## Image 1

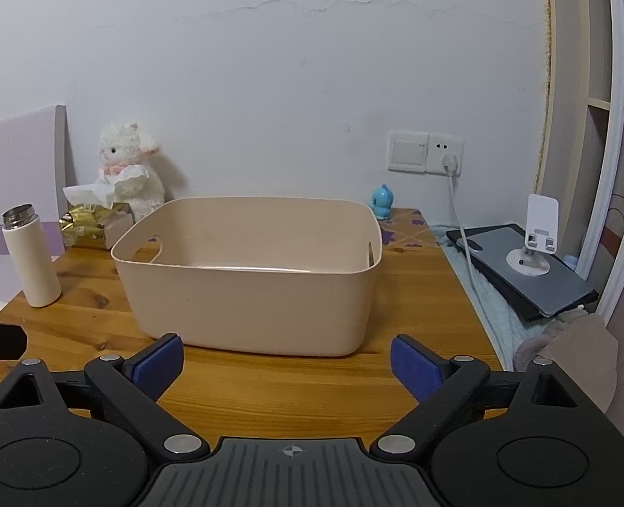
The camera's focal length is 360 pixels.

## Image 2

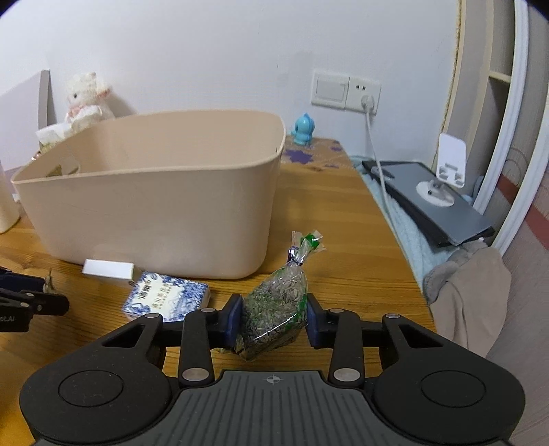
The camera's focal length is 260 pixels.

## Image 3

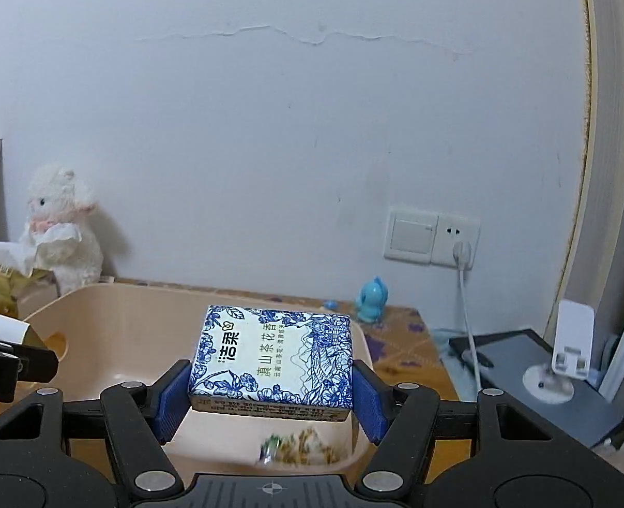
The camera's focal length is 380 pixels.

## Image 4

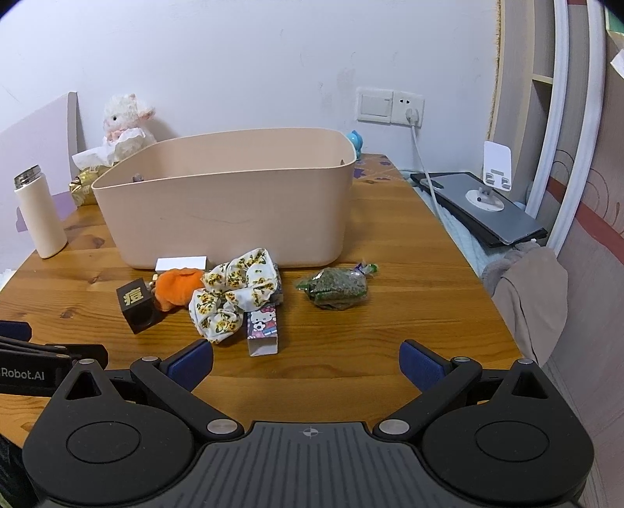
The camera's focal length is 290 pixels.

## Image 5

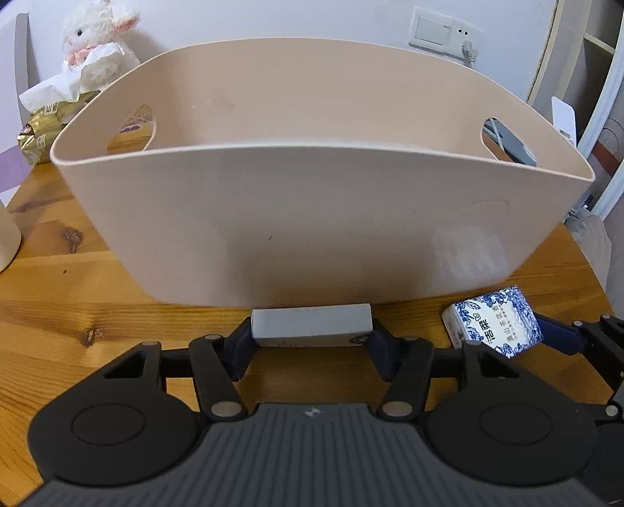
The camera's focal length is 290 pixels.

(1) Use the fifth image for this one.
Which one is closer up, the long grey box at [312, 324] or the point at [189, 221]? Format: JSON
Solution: {"estimate": "point at [189, 221]"}
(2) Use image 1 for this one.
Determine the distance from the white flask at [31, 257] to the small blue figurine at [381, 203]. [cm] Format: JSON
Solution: {"estimate_cm": 64.1}
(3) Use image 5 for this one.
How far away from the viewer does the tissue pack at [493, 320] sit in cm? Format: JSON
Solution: {"estimate_cm": 15.2}
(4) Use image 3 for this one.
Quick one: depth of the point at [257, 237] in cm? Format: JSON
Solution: {"estimate_cm": 65.9}
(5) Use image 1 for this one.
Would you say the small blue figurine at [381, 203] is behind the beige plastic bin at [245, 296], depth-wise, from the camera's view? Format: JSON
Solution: {"estimate": true}
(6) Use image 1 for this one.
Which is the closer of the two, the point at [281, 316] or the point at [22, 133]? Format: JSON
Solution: {"estimate": "point at [281, 316]"}
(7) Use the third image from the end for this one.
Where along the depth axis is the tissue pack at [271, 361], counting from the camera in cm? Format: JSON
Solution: {"estimate_cm": 13.0}
